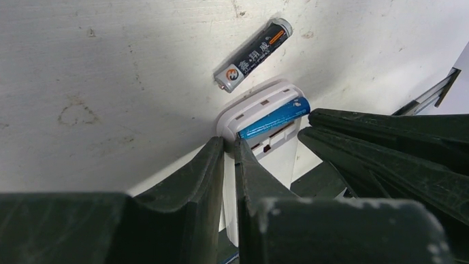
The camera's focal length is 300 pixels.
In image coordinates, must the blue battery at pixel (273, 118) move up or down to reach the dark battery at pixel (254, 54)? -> up
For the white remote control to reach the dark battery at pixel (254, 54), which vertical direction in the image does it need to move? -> up
